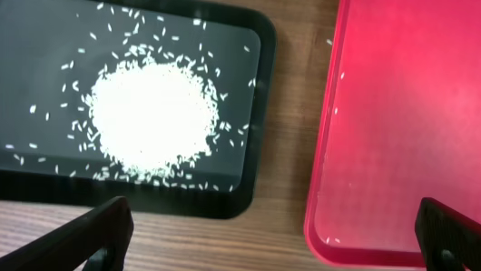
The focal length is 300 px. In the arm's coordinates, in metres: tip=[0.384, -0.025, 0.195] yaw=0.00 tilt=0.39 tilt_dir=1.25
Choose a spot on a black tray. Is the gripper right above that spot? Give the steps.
Black tray: pixel (26, 183)
Going straight down, the gripper lands at: (249, 123)
Error right in the picture ≈ -0.205 m
Error up in the picture ≈ -0.054 m
Picture right, in the arm's axes = (cos(yaw), sin(yaw)) = (cos(0.00), sin(0.00)) = (1.000, 0.000)
Picture up, in the arm's axes = (-sin(yaw), cos(yaw)) = (0.000, 1.000)
Move = error right · picture right + error up · picture up = -0.205 · (1.000, 0.000) + (-0.054) · (0.000, 1.000) = (-0.205, -0.054) m
Target = tip + move = (0.384, -0.025) + (-0.205, -0.054) = (0.179, -0.079) m
Length of the move = √((-0.205)² + (-0.054)²) = 0.212 m
Lined up (within 0.02 m)? 0.212 ≥ 0.02, so no
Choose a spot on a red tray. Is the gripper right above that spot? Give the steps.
Red tray: pixel (444, 119)
Going straight down, the gripper lands at: (249, 123)
Error right in the picture ≈ 0.216 m
Error up in the picture ≈ 0.002 m
Picture right, in the arm's axes = (cos(yaw), sin(yaw)) = (cos(0.00), sin(0.00)) = (1.000, 0.000)
Picture up, in the arm's axes = (-sin(yaw), cos(yaw)) = (0.000, 1.000)
Move = error right · picture right + error up · picture up = 0.216 · (1.000, 0.000) + 0.002 · (0.000, 1.000) = (0.216, 0.002) m
Target = tip + move = (0.384, -0.025) + (0.216, 0.002) = (0.600, -0.023) m
Length of the move = √(0.216² + 0.002²) = 0.216 m
Lined up (within 0.02 m)? 0.216 ≥ 0.02, so no
